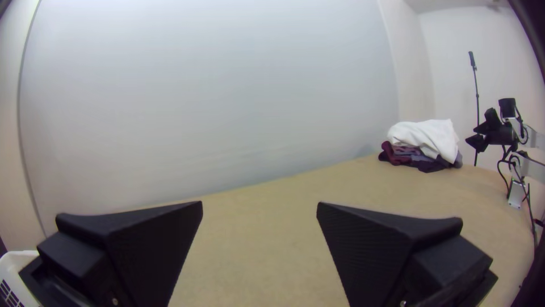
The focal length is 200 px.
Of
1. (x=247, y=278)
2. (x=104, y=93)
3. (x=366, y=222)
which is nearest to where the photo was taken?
(x=366, y=222)

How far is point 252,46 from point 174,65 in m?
0.257

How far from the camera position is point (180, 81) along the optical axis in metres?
0.505

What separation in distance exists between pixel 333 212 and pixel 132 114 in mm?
564

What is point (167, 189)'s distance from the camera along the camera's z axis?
53.8 centimetres

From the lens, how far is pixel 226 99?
569 millimetres

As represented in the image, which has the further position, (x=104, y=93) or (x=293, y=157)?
(x=293, y=157)

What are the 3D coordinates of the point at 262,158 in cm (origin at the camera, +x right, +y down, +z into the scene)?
(1.2, 0.3, 65.1)

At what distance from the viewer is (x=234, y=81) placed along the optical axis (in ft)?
1.862

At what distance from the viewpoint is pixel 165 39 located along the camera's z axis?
456mm

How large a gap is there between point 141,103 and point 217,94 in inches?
9.01

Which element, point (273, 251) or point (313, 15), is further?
point (313, 15)

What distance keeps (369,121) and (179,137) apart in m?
0.863

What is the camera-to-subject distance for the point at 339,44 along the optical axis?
708mm

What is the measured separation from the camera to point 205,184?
585 millimetres

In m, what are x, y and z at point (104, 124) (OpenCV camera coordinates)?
(-0.446, -0.096, 0.430)

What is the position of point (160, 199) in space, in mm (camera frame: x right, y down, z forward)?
(-297, 129, 534)

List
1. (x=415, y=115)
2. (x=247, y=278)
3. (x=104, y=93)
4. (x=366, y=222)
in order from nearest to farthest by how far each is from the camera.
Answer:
(x=366, y=222), (x=247, y=278), (x=104, y=93), (x=415, y=115)

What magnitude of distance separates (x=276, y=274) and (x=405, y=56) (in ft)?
4.653

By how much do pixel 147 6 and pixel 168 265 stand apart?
2.272ft

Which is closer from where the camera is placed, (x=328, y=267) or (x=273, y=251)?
(x=328, y=267)

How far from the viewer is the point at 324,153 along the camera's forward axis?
2.498ft

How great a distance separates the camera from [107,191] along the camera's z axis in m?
0.458
